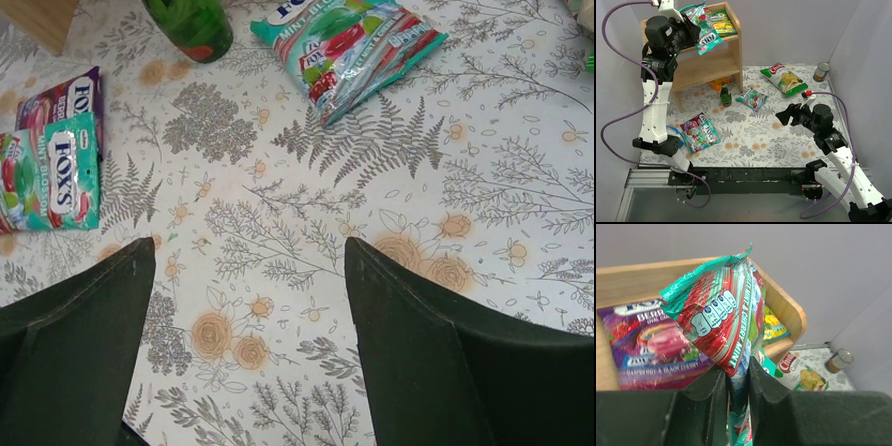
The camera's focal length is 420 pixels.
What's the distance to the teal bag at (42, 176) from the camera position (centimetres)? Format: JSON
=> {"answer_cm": 49.7}
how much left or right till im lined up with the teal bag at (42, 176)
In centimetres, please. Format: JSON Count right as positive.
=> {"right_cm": -24.8}
